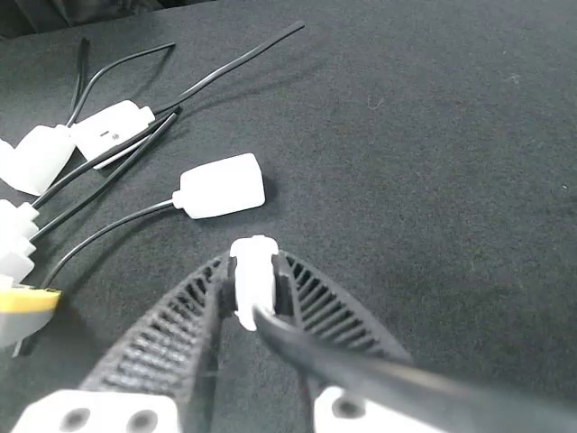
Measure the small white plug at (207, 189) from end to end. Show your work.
Actual size ≈ 5.7 cm
Edge pixels: (173, 198), (262, 177)
Apparent size = √((262 − 173)² + (198 − 177)²) = 91 px
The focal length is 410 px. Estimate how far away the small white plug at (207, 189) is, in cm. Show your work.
Distance from the camera = focal length × actual size ÷ apparent size = 410 × 5.7 ÷ 91 = 25.7 cm
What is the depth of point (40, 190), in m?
0.286
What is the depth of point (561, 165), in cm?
22.8
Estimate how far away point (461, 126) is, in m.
0.255
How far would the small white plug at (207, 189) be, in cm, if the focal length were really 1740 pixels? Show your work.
Distance from the camera = focal length × actual size ÷ apparent size = 1740 × 5.7 ÷ 91 = 109.0 cm
